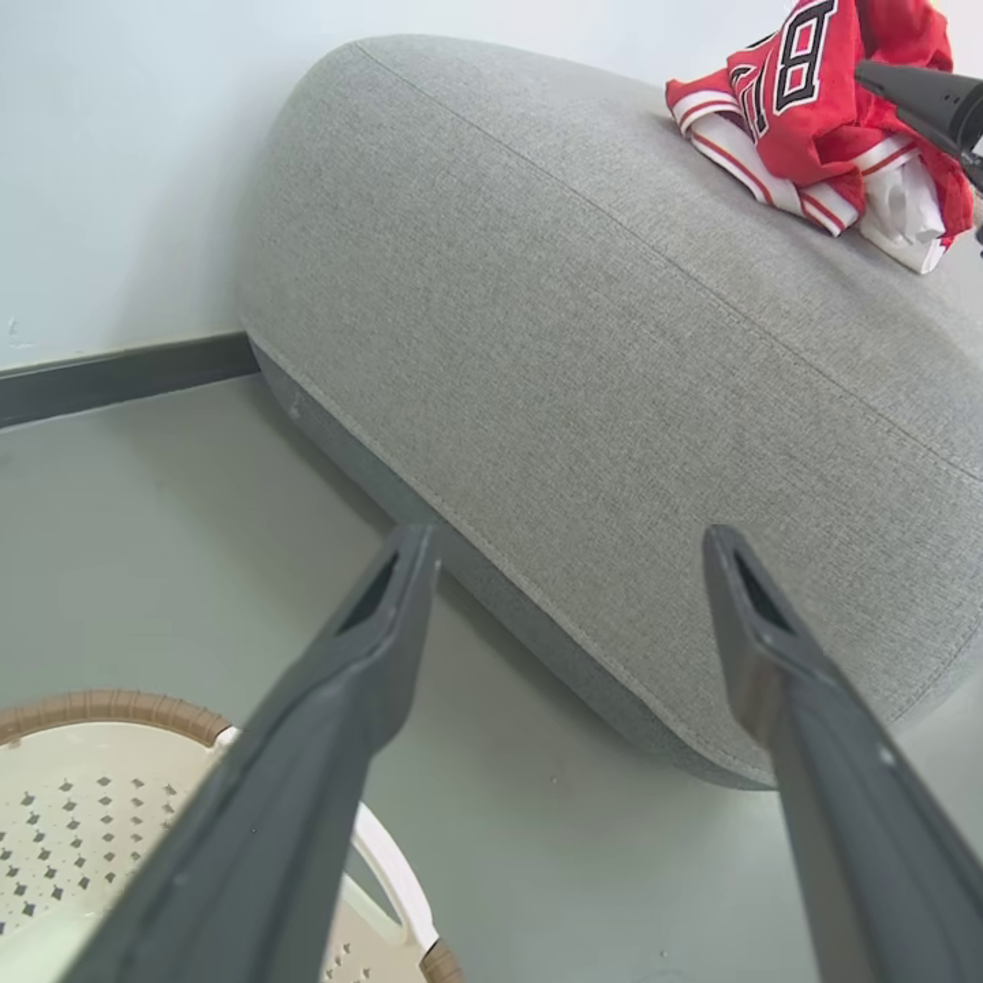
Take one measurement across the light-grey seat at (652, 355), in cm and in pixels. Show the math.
True size ~ 30.8 cm
Endpoints: (516, 633), (737, 185)
Size in the image = sqrt((737 - 516)**2 + (633 - 185)**2) = 500 px
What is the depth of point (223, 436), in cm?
54.5
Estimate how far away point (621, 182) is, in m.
0.358
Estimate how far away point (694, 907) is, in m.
0.459
